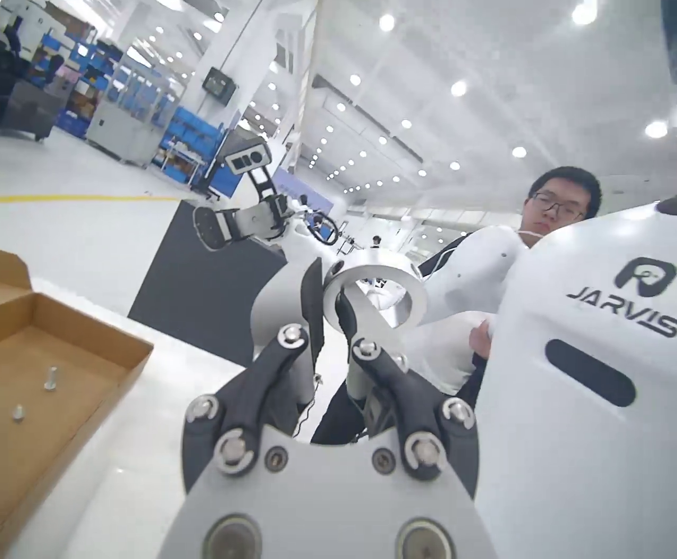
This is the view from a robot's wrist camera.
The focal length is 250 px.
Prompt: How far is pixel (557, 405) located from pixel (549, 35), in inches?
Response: 219.4

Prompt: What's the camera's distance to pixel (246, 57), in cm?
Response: 506.2

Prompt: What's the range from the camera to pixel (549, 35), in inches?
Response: 124.1

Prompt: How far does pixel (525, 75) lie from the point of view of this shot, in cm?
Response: 384.5

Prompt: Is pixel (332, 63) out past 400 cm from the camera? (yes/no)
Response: Yes

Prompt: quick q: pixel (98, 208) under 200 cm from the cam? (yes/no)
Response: No

